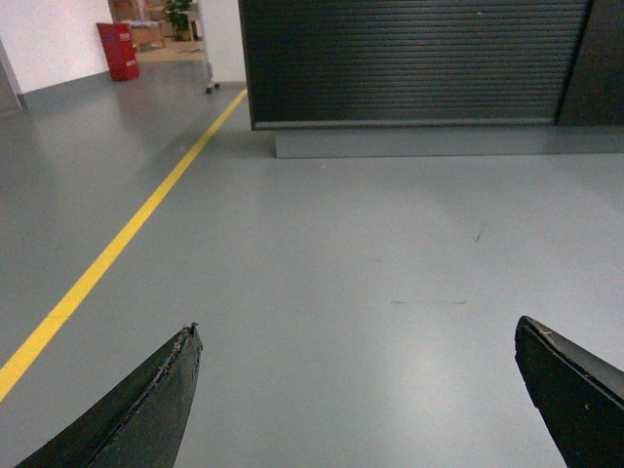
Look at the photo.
Looking through the camera, the surface at (588, 37) is about 1582mm away.
Comparing the surface at (599, 420) with the surface at (448, 405), the object at greater depth is the surface at (448, 405).
Relative to the camera, the surface at (604, 371) sits at a depth of 75mm.
From the lens, the surface at (574, 358) is about 79mm away.
The z-distance from the camera to the surface at (560, 54) is 1620mm.
